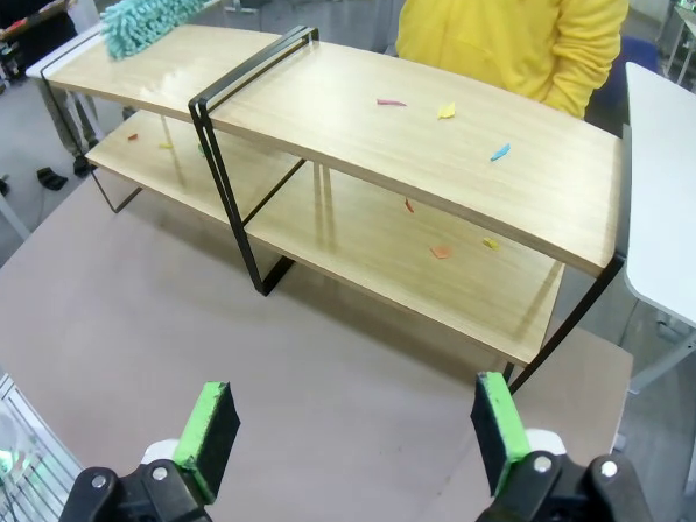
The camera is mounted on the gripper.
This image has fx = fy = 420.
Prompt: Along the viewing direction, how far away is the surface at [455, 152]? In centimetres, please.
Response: Around 35.1 centimetres

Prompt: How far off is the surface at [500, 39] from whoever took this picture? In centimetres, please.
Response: Around 60.0 centimetres

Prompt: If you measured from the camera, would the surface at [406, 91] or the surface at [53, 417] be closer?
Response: The surface at [406, 91]

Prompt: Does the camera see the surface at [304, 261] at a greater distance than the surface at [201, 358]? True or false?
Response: False

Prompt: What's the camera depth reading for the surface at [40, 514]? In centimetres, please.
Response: Around 54.8 centimetres

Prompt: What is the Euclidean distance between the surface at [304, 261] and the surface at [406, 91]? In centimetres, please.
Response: Around 23.5 centimetres

